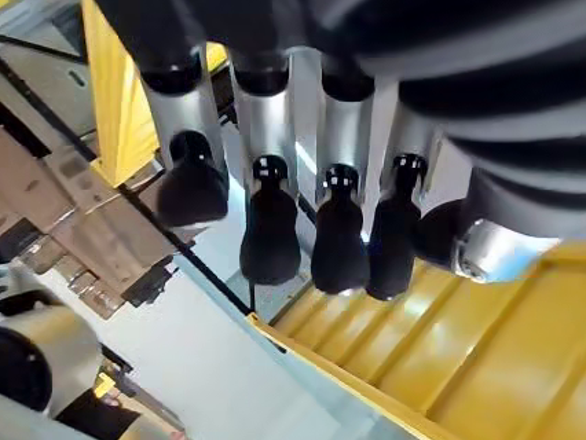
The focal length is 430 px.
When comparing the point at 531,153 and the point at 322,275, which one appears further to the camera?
the point at 322,275

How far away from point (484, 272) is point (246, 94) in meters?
0.085

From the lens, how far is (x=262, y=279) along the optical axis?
13.1 cm

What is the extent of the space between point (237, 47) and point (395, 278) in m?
0.075

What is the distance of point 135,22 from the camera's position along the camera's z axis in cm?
9.5

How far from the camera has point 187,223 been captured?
0.132 meters

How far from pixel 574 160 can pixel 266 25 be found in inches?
2.24

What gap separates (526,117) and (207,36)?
0.218ft

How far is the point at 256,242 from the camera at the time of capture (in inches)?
5.10

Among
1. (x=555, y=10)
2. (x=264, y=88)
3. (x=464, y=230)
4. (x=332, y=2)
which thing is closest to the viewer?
(x=555, y=10)

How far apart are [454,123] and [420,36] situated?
0.014m

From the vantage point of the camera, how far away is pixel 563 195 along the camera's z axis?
0.217ft

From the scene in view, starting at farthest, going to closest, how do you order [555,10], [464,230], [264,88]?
[264,88]
[464,230]
[555,10]

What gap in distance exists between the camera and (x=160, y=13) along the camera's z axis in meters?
0.092

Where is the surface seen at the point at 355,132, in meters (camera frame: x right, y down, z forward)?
(0.018, -0.025, 0.128)

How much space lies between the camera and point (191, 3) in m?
0.088

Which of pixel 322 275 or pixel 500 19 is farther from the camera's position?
pixel 322 275

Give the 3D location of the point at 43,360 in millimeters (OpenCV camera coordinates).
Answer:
(-146, 84, 257)

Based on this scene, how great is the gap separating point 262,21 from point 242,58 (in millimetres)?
32

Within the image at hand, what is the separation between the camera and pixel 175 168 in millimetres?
126

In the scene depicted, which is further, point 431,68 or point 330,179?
point 330,179

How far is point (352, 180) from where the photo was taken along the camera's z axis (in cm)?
13.1

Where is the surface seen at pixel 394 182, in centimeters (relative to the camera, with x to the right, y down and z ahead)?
(3.0, -1.1, 13.0)
